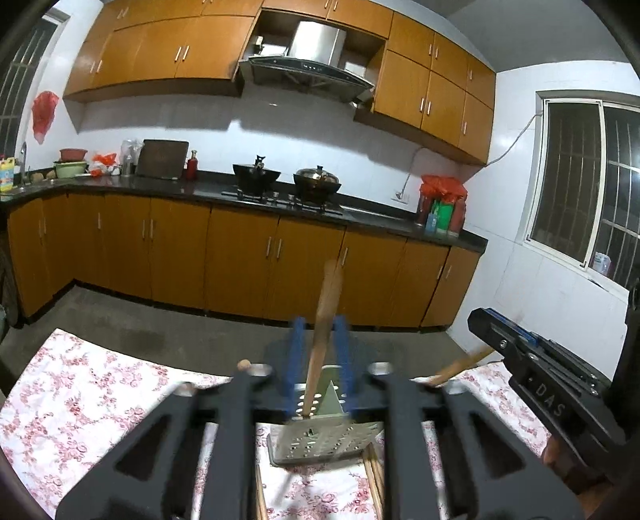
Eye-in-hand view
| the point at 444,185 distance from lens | 1.85 m |
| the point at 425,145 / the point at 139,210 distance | 2.20 m |
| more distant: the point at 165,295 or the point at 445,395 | the point at 165,295 |
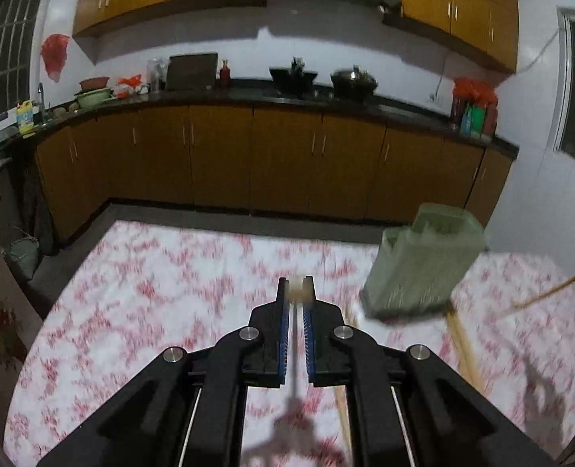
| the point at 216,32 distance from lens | 1.36 m |
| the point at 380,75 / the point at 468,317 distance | 1.88 m |
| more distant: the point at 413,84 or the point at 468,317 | the point at 413,84 |
